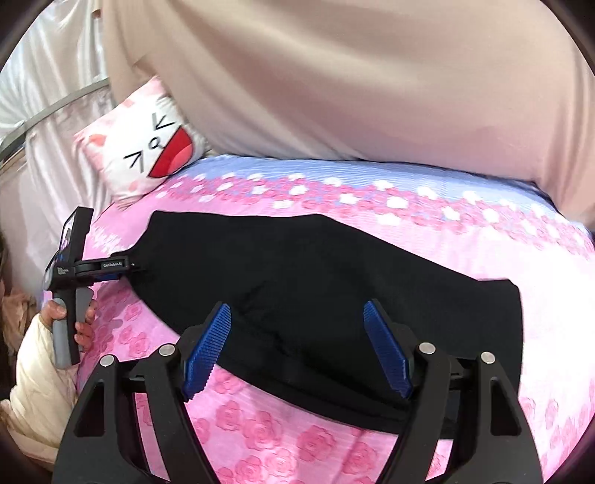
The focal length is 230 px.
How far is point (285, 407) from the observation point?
6.77 inches

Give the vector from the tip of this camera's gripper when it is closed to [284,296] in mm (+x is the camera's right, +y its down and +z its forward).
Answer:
(-16, 25, 135)

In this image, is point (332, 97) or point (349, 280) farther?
point (332, 97)

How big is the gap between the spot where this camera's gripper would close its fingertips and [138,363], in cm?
9.1

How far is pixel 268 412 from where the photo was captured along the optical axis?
0.169m

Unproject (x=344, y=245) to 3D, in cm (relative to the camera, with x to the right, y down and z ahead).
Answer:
(6.3, 0.3, 30.0)

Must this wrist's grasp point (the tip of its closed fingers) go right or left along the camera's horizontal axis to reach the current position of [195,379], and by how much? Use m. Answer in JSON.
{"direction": "left", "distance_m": 0.039}

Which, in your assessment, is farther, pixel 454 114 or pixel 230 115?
pixel 230 115

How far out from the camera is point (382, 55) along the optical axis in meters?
0.251

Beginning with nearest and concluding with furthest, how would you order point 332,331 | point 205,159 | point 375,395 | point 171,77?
point 375,395 < point 332,331 < point 171,77 < point 205,159

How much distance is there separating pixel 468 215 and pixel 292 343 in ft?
1.192

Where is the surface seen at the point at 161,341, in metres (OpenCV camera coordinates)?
(-0.170, 0.124, 0.233)

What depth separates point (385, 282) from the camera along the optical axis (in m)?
0.254

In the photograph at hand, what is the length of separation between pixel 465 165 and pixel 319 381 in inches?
18.79

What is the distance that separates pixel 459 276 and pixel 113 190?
2.853ft

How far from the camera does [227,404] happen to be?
0.576ft

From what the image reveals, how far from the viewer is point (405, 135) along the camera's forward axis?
1.193 feet

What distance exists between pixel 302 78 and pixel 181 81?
1.326 ft

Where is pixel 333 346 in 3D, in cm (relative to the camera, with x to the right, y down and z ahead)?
(3.7, 10.2, 21.0)

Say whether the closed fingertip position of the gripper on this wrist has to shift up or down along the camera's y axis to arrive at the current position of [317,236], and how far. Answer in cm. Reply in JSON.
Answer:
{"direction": "up", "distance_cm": 4.6}

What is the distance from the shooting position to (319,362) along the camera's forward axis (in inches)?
7.86

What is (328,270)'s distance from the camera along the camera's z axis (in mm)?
280

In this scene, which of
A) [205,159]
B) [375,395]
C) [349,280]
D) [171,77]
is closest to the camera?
[375,395]

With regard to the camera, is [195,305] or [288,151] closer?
[195,305]

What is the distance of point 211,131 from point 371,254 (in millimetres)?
598

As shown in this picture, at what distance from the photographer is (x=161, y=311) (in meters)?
0.265

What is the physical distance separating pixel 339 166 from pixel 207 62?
0.425 meters
